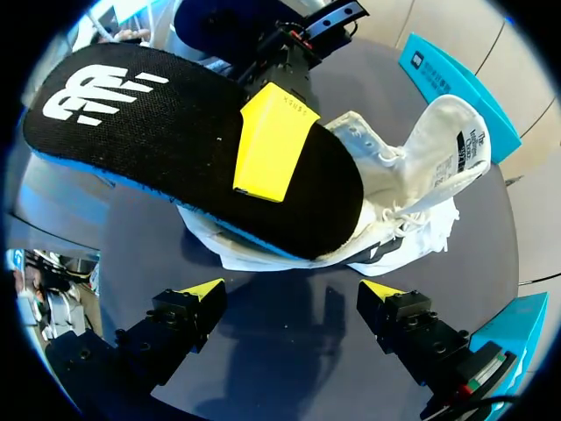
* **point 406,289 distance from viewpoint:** 18.3 cm
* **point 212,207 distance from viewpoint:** 5.5 cm
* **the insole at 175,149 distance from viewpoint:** 4.5 cm
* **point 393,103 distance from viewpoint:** 28.6 cm
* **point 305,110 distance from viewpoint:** 6.0 cm
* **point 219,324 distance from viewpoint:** 16.5 cm
